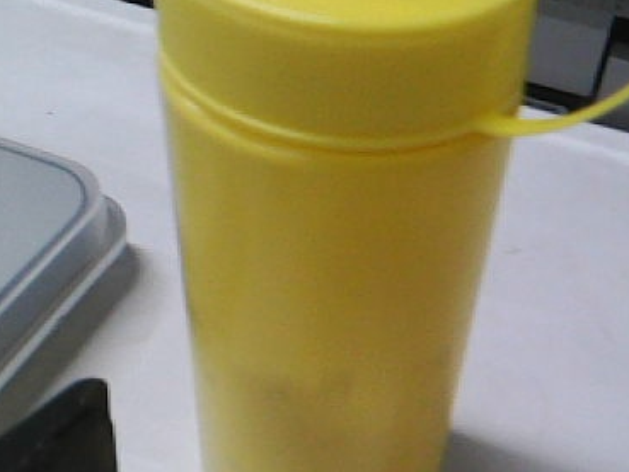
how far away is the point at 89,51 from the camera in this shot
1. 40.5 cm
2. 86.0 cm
1
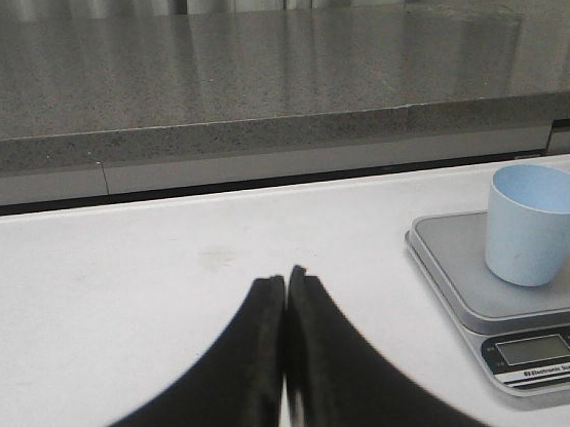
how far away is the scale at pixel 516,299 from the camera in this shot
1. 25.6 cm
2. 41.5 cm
2
